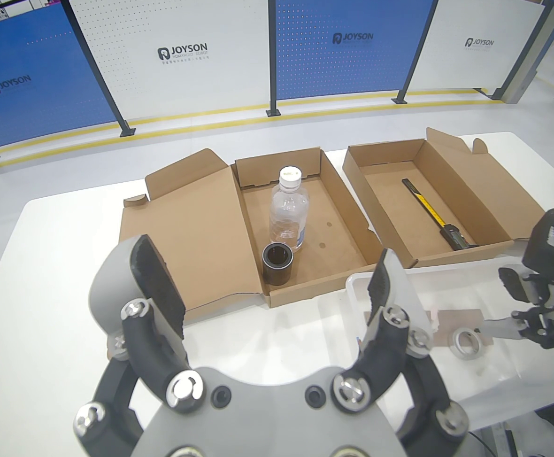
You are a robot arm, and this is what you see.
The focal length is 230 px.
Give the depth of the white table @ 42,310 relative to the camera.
368 millimeters.
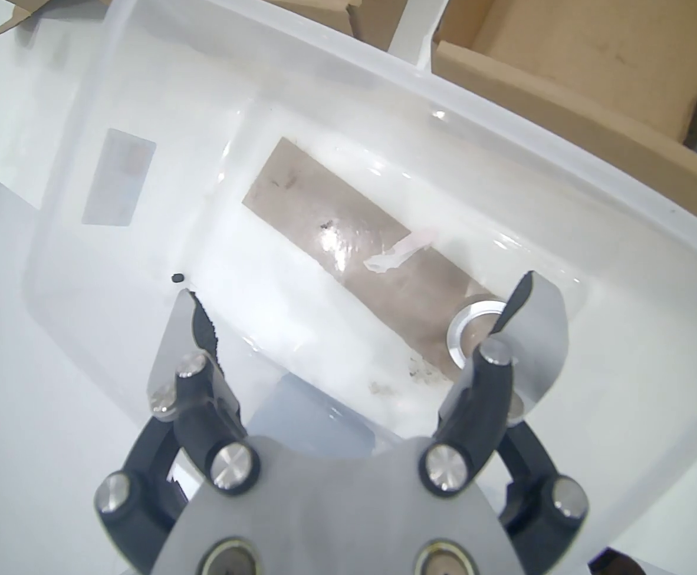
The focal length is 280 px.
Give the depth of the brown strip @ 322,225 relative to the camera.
201 millimeters.
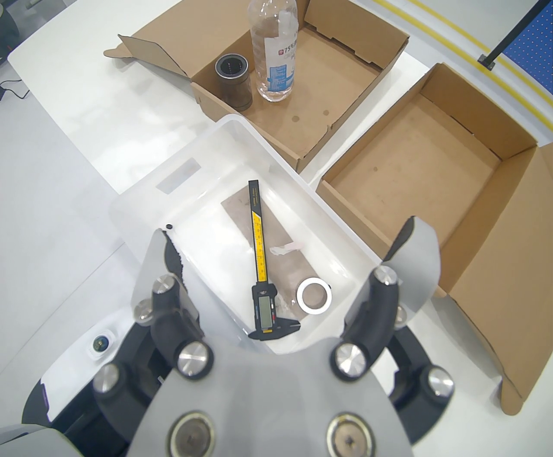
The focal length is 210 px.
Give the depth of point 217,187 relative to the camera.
338 millimeters.
